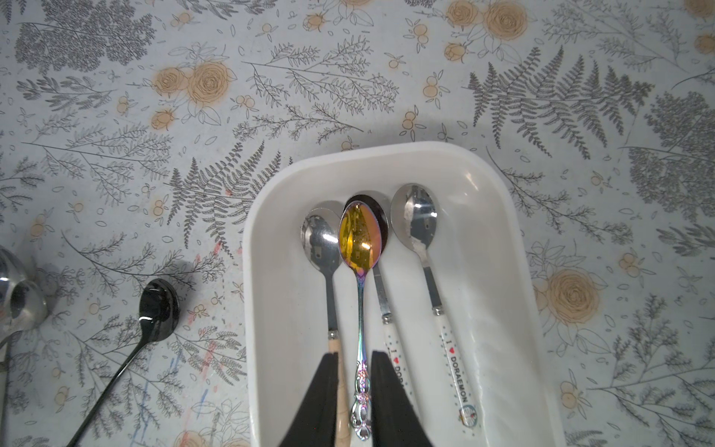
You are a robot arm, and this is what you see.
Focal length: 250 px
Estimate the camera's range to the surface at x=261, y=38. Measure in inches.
About 9.7 in.
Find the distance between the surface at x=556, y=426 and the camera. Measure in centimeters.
About 12.6 cm.
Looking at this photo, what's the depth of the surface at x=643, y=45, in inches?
About 8.8 in.
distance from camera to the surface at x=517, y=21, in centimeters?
About 23.4 cm.
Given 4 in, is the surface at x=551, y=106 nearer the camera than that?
No.
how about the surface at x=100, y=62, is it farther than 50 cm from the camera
No.
